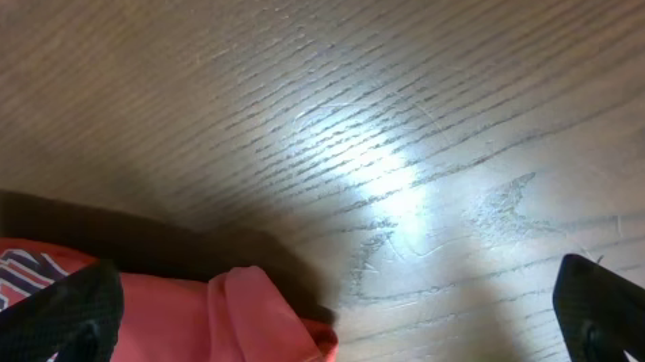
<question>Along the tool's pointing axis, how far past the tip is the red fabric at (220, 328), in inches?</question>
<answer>3.4in</answer>
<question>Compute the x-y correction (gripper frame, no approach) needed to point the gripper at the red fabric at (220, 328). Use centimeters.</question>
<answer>left by 5.8cm, then down by 11.0cm</answer>
